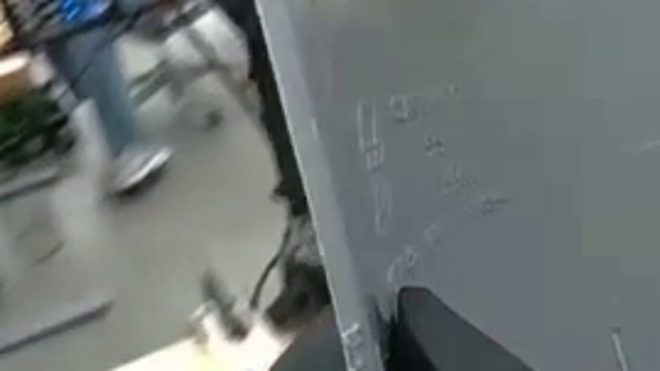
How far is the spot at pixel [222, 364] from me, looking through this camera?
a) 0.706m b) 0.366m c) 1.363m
a
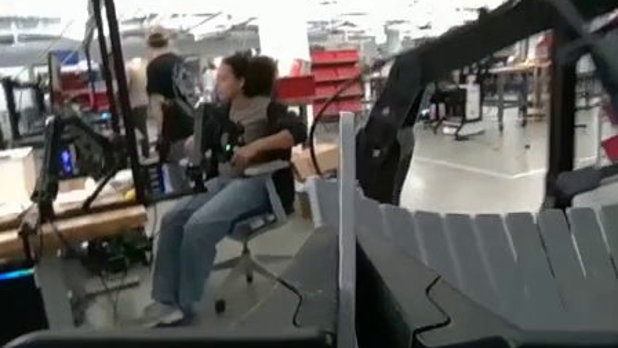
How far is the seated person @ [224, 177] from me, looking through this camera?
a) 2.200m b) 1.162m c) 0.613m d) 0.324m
a
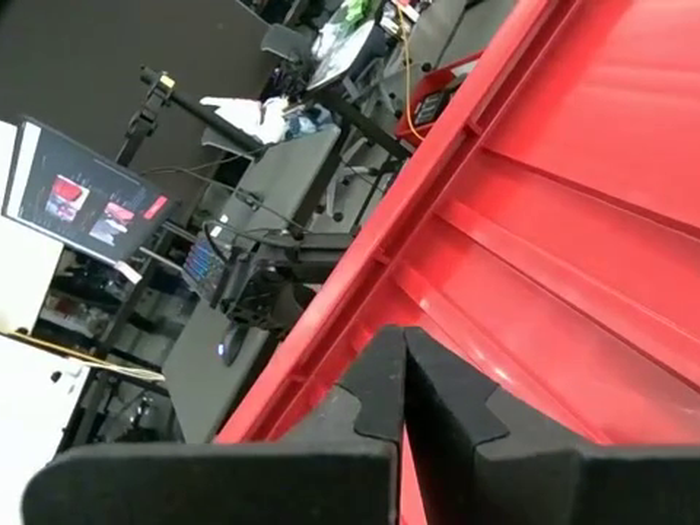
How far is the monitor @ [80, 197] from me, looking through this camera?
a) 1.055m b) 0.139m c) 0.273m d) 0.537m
a
